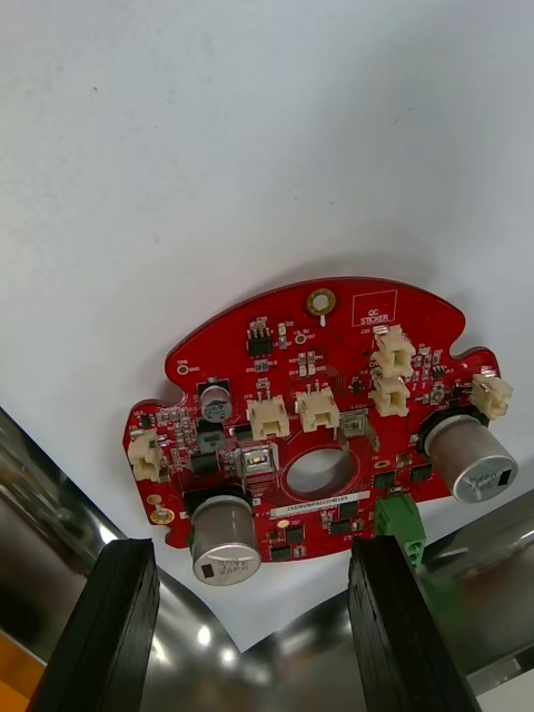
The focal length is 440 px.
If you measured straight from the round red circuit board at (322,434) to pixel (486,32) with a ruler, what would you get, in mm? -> Close to 93 millimetres.
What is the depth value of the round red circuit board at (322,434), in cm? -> Somewhere near 10.6 centimetres.
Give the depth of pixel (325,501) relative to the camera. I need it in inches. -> 4.7 inches or so.
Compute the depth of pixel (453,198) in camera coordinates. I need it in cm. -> Roughly 9.9 centimetres from the viewpoint.
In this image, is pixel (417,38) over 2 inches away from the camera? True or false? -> True
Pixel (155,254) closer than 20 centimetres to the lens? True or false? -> True
